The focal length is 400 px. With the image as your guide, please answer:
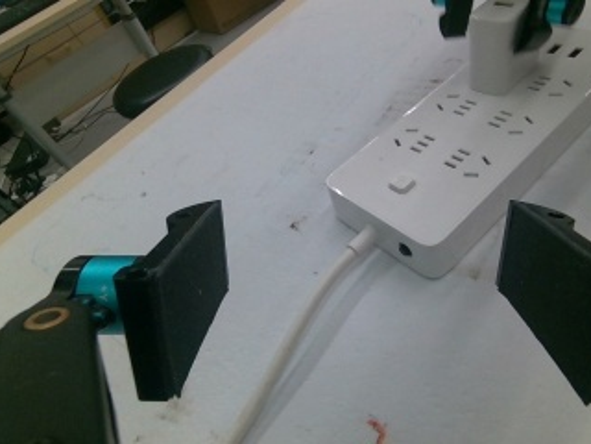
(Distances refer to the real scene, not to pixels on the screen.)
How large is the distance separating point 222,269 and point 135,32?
1.89 m

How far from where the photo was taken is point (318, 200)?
0.928 ft

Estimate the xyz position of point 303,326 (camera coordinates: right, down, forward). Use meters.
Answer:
(0.005, 0.056, 0.217)

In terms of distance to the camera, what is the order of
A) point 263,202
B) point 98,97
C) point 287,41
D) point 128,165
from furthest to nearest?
1. point 98,97
2. point 287,41
3. point 128,165
4. point 263,202

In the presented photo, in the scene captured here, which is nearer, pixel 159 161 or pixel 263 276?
pixel 263 276

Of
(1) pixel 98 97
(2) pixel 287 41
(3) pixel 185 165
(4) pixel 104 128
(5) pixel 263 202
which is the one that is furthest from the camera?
(1) pixel 98 97

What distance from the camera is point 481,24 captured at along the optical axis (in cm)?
22.7

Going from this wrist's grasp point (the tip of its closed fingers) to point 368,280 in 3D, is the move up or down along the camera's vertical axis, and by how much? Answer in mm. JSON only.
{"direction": "down", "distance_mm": 26}

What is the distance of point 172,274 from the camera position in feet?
0.26

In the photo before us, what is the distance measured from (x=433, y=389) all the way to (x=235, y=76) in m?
0.39

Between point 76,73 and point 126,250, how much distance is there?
167.5 cm

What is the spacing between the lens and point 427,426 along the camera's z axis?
0.17 meters

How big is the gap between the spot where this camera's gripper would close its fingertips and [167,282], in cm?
5.6

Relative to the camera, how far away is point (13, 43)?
1.13 meters

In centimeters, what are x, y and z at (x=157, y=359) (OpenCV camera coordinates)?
(-2.5, 2.5, 7.5)

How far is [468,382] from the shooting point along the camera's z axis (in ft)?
0.57

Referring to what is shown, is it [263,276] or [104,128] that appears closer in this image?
[263,276]

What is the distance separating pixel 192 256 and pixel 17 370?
0.04 meters

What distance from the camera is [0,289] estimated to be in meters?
0.33

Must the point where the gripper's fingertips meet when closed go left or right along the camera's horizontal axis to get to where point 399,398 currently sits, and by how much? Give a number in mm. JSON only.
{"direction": "right", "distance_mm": 29}

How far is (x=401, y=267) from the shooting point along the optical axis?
0.738ft

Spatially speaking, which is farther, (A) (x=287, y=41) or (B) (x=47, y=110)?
(B) (x=47, y=110)

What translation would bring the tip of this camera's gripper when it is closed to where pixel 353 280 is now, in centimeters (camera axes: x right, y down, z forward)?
(1.5, 2.6, 11.8)

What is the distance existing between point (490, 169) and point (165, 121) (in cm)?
34.2

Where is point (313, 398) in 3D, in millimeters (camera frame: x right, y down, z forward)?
(9, 86, 194)

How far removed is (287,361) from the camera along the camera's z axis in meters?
0.21

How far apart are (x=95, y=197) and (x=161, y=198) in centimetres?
8.0
